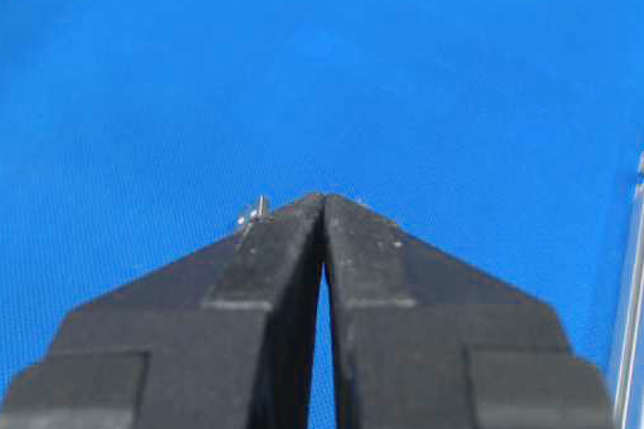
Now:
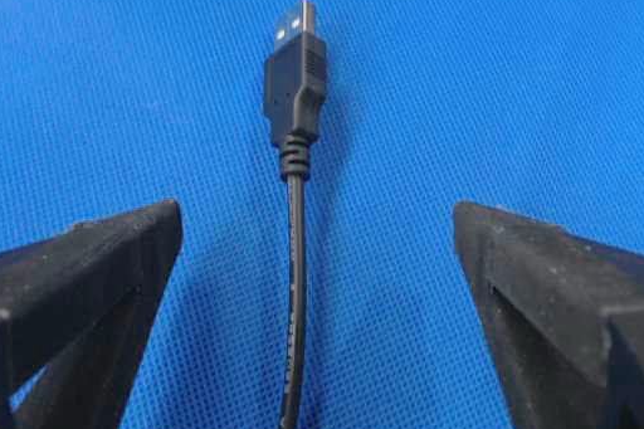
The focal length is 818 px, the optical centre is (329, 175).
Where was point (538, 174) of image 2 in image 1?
hidden
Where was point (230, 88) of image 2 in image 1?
hidden
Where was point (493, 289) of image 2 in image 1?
on the gripper
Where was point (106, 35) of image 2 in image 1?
[108, 211]
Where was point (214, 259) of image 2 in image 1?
hidden
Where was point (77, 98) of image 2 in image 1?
[82, 257]
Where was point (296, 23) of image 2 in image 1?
[254, 213]
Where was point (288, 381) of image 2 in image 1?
out of view
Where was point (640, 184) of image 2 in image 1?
hidden
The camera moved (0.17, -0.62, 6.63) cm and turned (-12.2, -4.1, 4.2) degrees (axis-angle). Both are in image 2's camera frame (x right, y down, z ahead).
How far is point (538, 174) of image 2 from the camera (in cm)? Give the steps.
Same point in image 1: hidden, so can't triangulate
Estimated depth ≈ 19.8 cm
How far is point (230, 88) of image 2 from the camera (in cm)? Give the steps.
Same point in image 1: hidden, so can't triangulate
Estimated depth ≈ 20.3 cm
